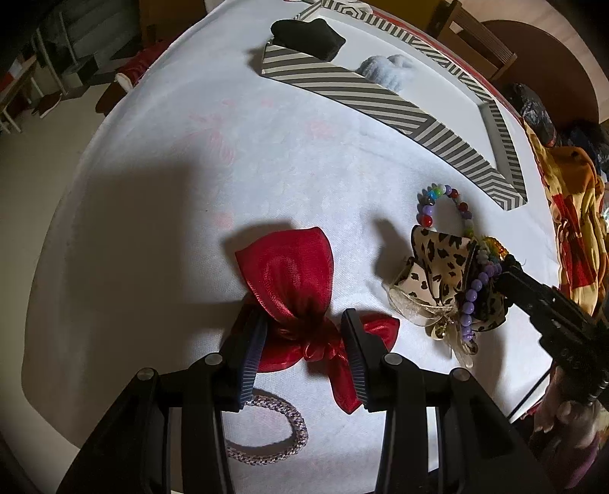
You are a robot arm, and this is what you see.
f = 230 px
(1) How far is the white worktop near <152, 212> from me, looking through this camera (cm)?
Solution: 12.2 cm
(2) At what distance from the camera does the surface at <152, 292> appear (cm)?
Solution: 11.4 cm
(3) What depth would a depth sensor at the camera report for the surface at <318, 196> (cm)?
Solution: 15.0 cm
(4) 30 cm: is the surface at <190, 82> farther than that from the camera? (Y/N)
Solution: N
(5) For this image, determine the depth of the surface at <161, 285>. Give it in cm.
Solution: 11.7 cm
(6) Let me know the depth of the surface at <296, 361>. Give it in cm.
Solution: 11.4 cm
